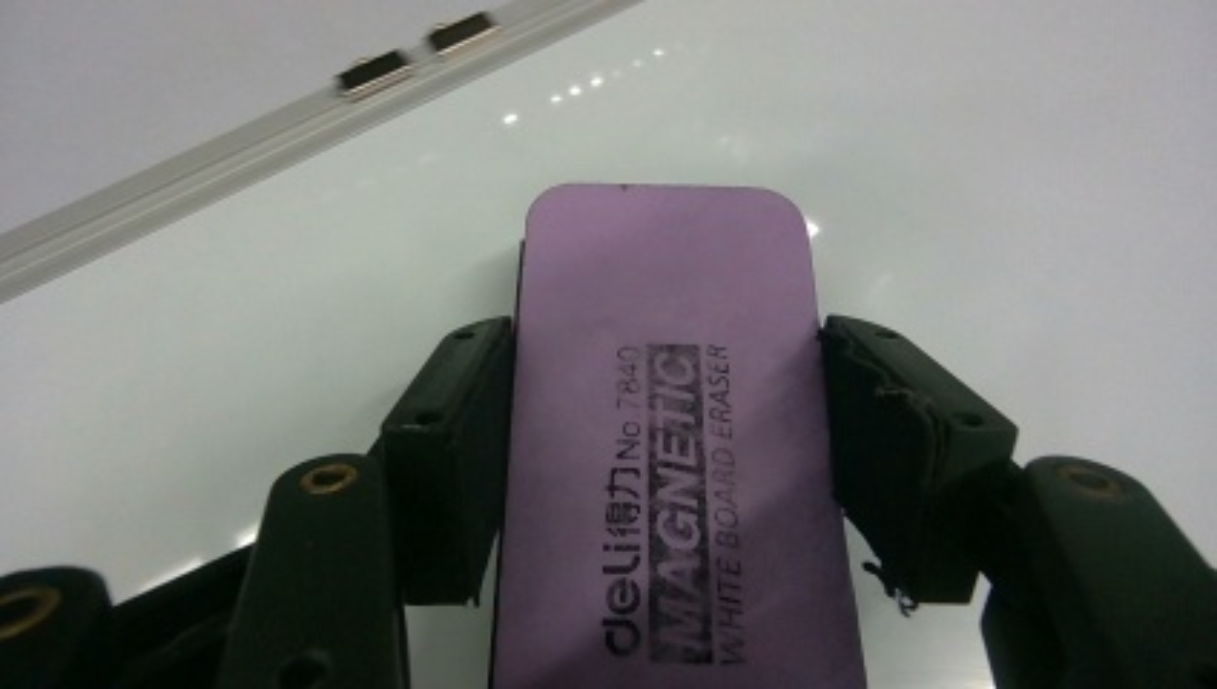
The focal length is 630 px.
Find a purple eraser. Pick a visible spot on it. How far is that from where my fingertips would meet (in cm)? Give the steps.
Where the fingertips would meet: at (661, 386), depth ≈ 11.4 cm
Purple eraser: at (673, 566), depth ≈ 7.8 cm
Forward = object depth - fingertip depth = 7.8 - 11.4 = -3.6 cm
Right of the fingertips ≈ -0.2 cm
Down from the fingertips ≈ 2.0 cm
Total distance = sqrt(forward^2 + right^2 + down^2) = sqrt((-3.6)^2 + (-0.2)^2 + 2.0^2) = 4.1 cm
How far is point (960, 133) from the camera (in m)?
0.153
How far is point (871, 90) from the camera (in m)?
0.159
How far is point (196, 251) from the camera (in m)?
0.144
